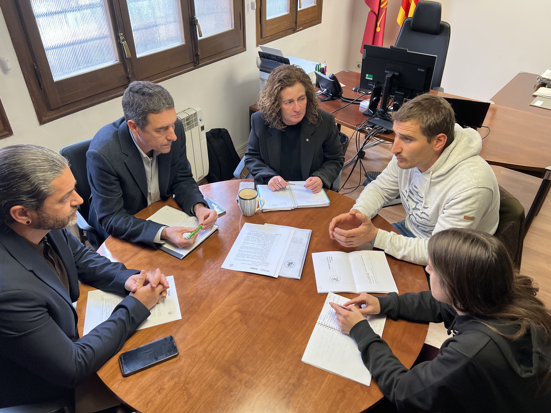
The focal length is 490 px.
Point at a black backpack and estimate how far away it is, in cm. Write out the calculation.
Location: (221, 156)
Edge pixels: (219, 128), (222, 180)
Size in the image = sqrt((222 - 219)**2 + (180 - 128)**2) = 52 px
Actual size ~ 32.4 cm
Distance from the camera = focal length * actual size / size in the image = 490 * 32.4 / 52 = 305.3 cm
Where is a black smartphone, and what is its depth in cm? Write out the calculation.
Location: (147, 355)
Edge pixels: (121, 367), (175, 344)
Size in the image = sqrt((175 - 121)**2 + (367 - 344)**2) = 59 px
Actual size ~ 16.4 cm
Distance from the camera = focal length * actual size / size in the image = 490 * 16.4 / 59 = 136.2 cm
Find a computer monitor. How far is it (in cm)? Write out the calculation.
Location: (394, 74)
Edge pixels: (360, 81), (435, 64)
Size in the image = sqrt((435 - 360)**2 + (81 - 64)**2) = 77 px
Actual size ~ 40.9 cm
Distance from the camera = focal length * actual size / size in the image = 490 * 40.9 / 77 = 260.3 cm
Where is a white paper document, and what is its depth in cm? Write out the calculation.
Location: (111, 300)
Edge pixels: (86, 310), (178, 306)
Size in the image = sqrt((178 - 86)**2 + (310 - 306)**2) = 92 px
Actual size ~ 28.2 cm
Distance from the camera = focal length * actual size / size in the image = 490 * 28.2 / 92 = 150.2 cm
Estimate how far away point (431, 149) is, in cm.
171.0
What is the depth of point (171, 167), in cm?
195.4
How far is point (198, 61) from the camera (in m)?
2.79
